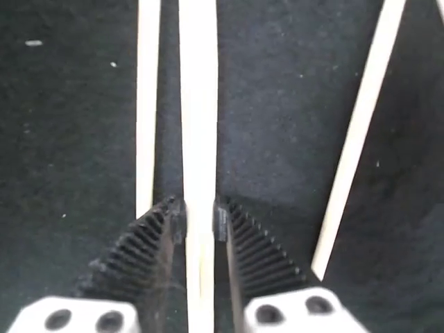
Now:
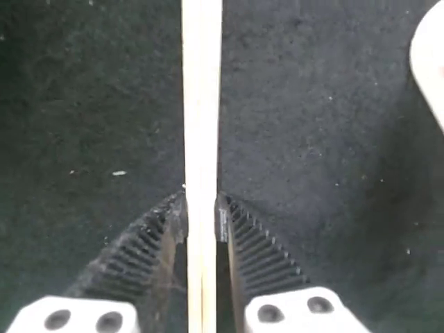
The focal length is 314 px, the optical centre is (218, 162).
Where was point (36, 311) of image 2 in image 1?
on the gripper
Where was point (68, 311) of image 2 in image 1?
on the gripper
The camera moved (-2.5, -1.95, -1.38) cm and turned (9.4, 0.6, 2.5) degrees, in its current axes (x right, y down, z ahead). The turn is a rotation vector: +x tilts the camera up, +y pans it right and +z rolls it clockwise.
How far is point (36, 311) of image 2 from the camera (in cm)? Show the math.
Match in image 1: it moves with the camera, so can't triangulate
Depth ≈ 7.2 cm
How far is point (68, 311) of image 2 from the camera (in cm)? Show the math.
Match in image 1: it moves with the camera, so can't triangulate
Depth ≈ 7.3 cm
